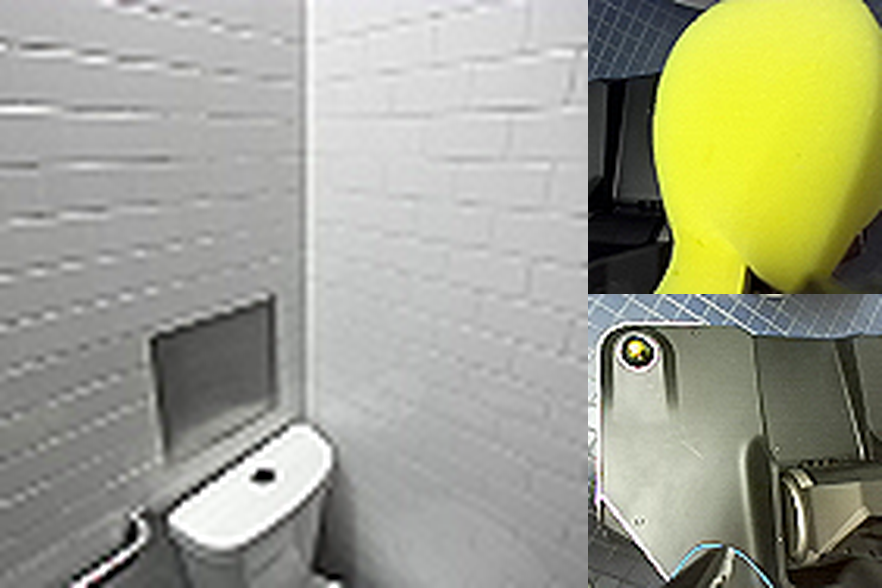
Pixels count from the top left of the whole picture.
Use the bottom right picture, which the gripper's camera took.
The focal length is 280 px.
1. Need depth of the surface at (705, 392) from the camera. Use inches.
Looks like 17.0 inches.
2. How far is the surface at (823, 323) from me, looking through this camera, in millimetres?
The camera is 808 millimetres from the surface at (823, 323).
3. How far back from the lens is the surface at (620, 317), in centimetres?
Approximately 70.9 centimetres.
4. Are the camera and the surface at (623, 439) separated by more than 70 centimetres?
No
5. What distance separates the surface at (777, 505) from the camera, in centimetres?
About 36.7 centimetres.
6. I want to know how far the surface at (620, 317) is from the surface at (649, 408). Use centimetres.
I'd say 41.5 centimetres.
